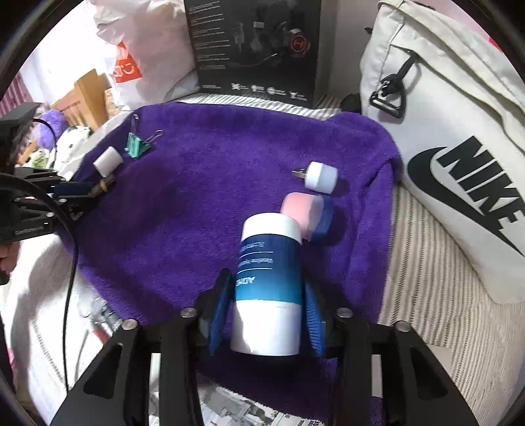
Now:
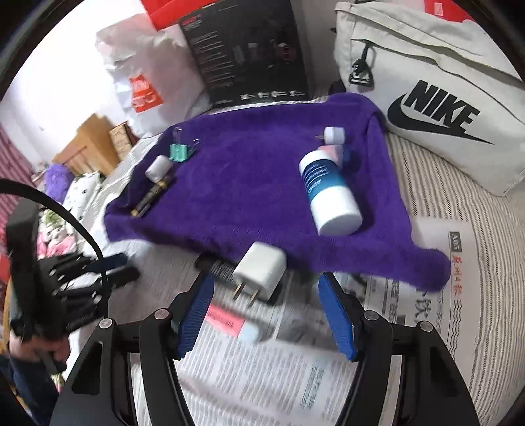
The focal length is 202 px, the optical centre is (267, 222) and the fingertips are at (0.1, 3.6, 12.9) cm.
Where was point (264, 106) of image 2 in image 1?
[244, 107]
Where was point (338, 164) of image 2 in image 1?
[304, 236]
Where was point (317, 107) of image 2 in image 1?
[312, 127]
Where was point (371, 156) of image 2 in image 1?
[361, 233]
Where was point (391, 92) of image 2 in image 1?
[425, 137]
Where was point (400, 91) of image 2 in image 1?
[439, 140]
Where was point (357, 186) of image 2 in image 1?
[323, 270]
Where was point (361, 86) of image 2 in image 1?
[384, 113]
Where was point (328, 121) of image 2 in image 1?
[321, 149]
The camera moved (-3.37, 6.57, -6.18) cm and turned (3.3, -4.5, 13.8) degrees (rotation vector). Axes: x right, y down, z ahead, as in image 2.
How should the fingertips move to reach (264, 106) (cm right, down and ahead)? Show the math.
In image 1: (244, 107)
Lens distortion: too large to triangulate
Estimated depth ≈ 25.7 cm
Right of the camera ≈ -0.3 cm
Down from the camera ≈ -16.8 cm
Offset = (right, down, depth) − fingertips = (-0.3, -16.8, 25.7) − (0.1, 3.6, 12.9) = (-0.4, -20.4, 12.8) cm
Is that point where the fingertips would close? no
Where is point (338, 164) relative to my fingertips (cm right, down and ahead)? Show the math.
In image 1: (304, 236)
Lens distortion: small
Without the rotation = (304, 236) rotated by (-3.3, 4.5, -13.8) degrees = (324, 237)
Parallax in y = 237 − 164 = 73 px
Pixels from centre = 237 − 222 = 15 px
Depth = (focal length × move down − pixels from centre × move ahead) ÷ parallax = (202 × 6.57 − 15 × (-6.18)) ÷ 73 = (1327.14 − (-92.7)) ÷ 73 = 1419.84 ÷ 73 = 19.4 cm
Right of the camera ≈ 7.4 cm
Down from the camera ≈ -6.1 cm
Offset = (right, down, depth) − fingertips = (7.4, -6.1, 19.4) − (0.1, 3.6, 12.9) = (7.3, -9.7, 6.5) cm
Is that point where the fingertips would close? no
